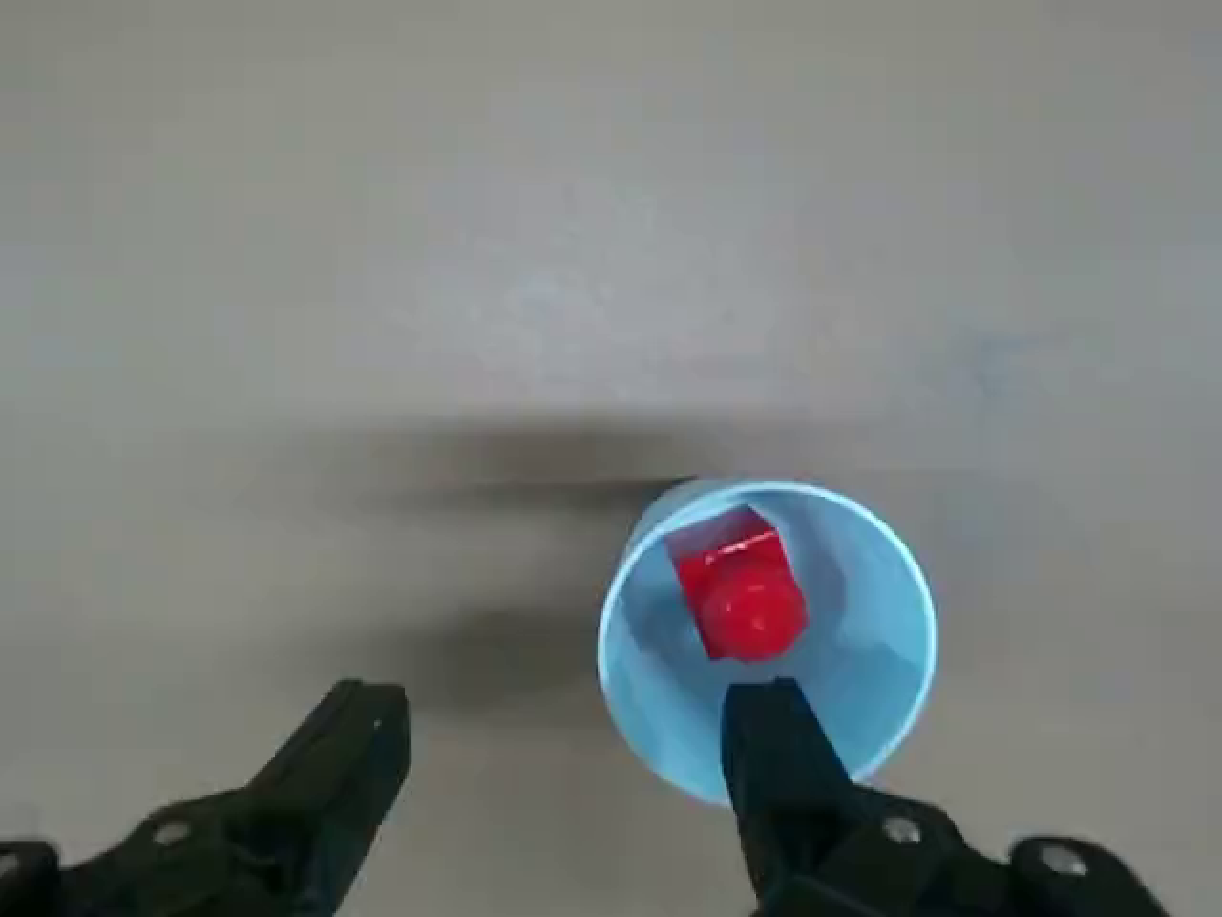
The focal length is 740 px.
For my lab report, what is the width of the red block? Reply in plain English.
The estimated width of the red block is 30 mm.
Checking: how far is the red block at column 743, row 589 from the cup at column 863, row 650? Reply in plain English.
The Euclidean distance from the red block to the cup measures 34 mm.
distance from camera to the red block? Reply in plain English.
The estimated depth of the red block from the camera is 197 mm.
